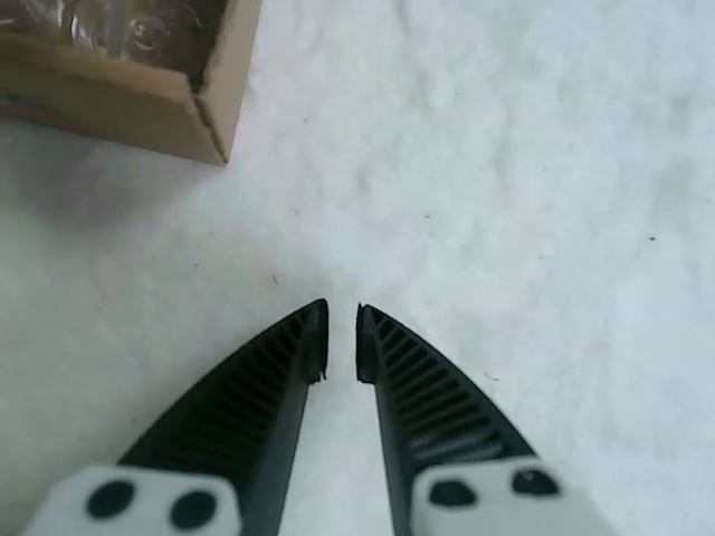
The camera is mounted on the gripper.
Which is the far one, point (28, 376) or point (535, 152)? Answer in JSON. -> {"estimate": "point (535, 152)"}
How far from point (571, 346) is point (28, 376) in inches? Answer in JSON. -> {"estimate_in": 6.1}
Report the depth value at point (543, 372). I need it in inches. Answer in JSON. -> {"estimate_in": 6.0}
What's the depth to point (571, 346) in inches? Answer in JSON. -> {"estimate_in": 6.1}
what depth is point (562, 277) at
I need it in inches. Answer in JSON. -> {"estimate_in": 6.1}
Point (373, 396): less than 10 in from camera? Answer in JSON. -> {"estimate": true}
